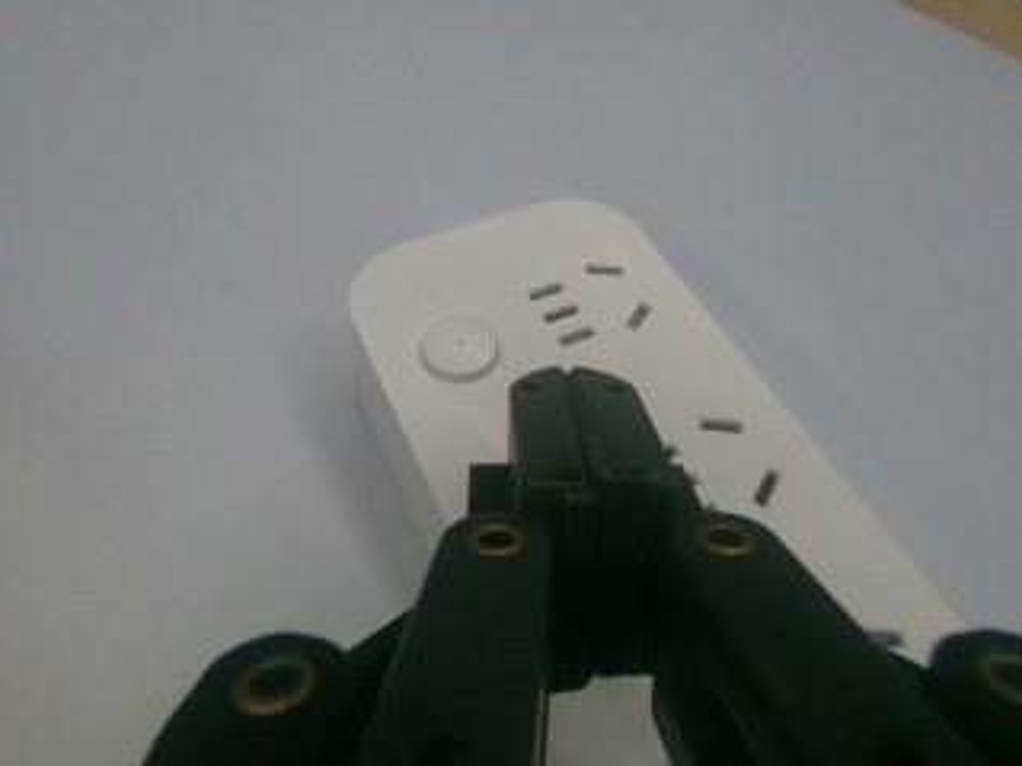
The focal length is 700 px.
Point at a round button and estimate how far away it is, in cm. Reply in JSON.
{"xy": [458, 346], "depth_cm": 13.2}
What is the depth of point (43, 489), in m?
0.147
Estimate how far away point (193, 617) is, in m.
0.134
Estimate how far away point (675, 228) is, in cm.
20.2
